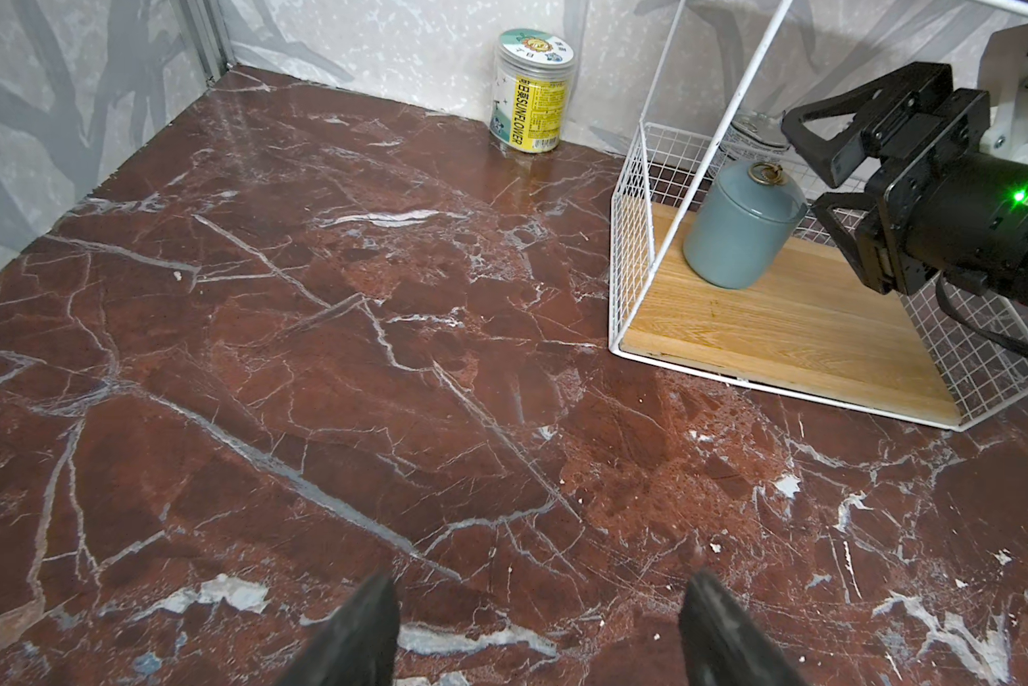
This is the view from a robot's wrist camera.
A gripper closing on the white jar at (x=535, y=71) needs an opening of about 7.6 cm.
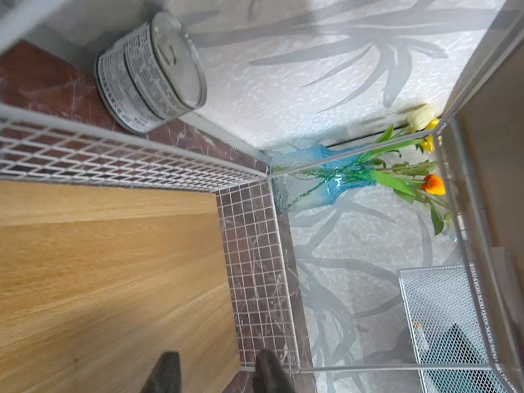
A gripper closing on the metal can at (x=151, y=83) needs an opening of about 9.0 cm.
